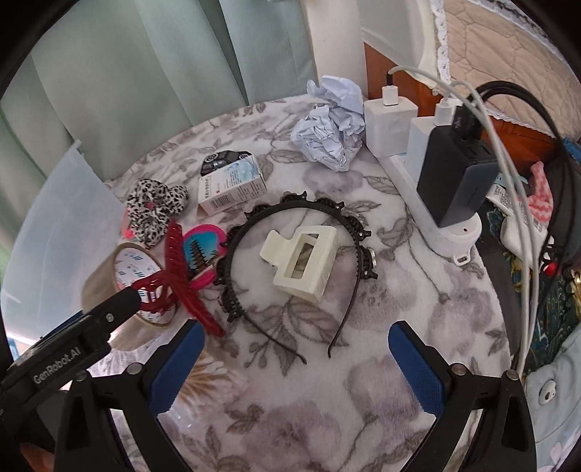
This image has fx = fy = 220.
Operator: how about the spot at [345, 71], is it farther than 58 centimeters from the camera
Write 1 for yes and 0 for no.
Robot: 0
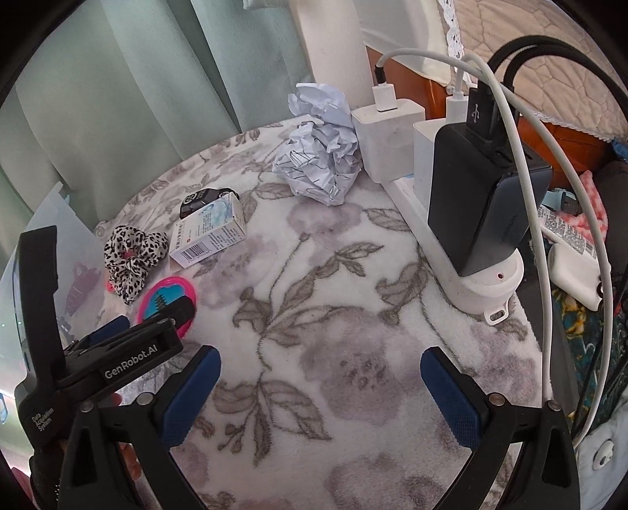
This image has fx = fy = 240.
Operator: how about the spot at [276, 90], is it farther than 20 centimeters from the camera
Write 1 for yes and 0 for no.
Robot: 1
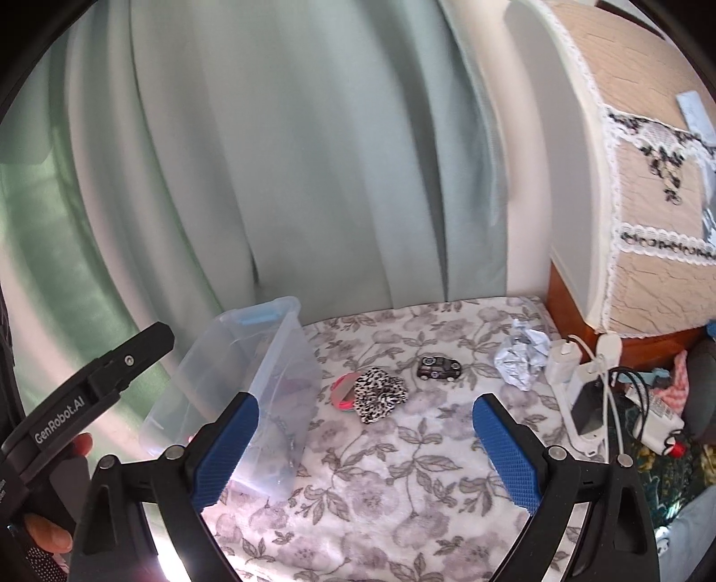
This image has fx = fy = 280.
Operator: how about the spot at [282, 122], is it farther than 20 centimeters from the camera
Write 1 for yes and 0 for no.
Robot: 1
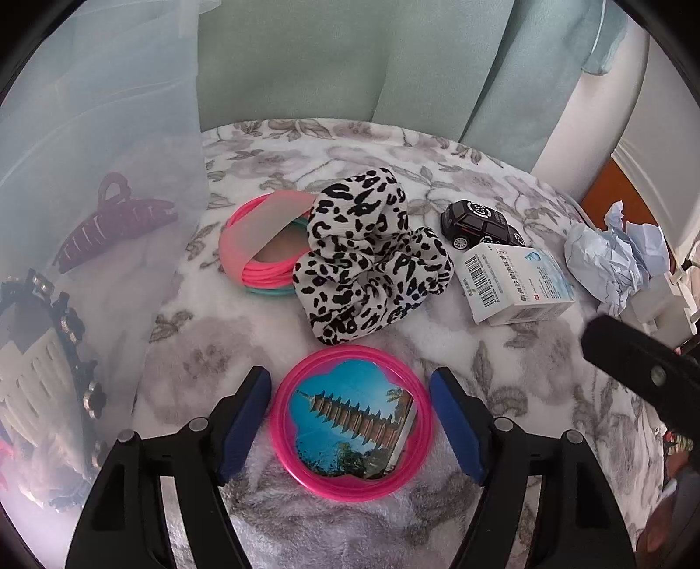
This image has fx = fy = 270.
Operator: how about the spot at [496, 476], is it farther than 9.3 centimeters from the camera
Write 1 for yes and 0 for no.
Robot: 0
